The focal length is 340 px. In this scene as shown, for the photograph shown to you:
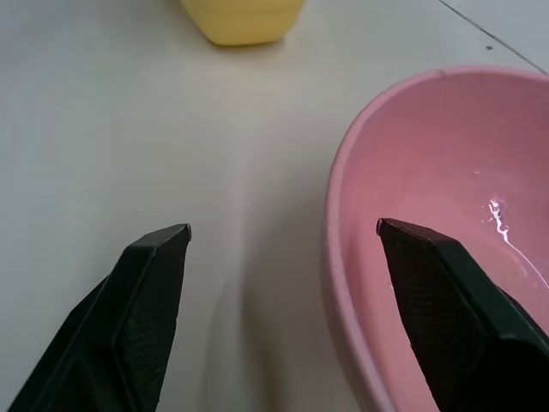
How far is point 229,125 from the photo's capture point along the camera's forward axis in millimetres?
162

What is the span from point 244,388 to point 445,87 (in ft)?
0.373

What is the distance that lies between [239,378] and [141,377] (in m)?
0.052

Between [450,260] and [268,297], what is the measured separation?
6.8 cm

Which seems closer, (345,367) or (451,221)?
(345,367)

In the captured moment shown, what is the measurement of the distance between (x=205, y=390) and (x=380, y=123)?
0.319ft

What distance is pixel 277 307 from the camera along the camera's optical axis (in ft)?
0.392

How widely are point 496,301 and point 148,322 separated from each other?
66mm

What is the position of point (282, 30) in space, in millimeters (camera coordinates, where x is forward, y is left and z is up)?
(181, -7, 94)

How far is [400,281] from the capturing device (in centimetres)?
8.9

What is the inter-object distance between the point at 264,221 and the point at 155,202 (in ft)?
0.147

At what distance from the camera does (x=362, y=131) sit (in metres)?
0.088

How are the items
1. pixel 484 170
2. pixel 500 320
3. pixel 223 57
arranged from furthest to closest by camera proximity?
pixel 223 57, pixel 484 170, pixel 500 320

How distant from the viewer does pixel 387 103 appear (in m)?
0.092

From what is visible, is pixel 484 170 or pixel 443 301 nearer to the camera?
pixel 443 301

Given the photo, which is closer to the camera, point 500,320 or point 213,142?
point 500,320

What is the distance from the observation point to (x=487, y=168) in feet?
0.452

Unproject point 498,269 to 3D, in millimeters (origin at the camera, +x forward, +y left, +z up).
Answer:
(143, -97, -27)

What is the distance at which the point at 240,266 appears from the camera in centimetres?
12.7

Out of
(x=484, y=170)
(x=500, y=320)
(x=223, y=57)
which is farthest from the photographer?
(x=223, y=57)

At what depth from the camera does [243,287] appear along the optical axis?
0.123 meters

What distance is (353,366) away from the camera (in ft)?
0.203

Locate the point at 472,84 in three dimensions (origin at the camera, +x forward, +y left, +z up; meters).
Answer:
(0.108, -0.065, 0.039)
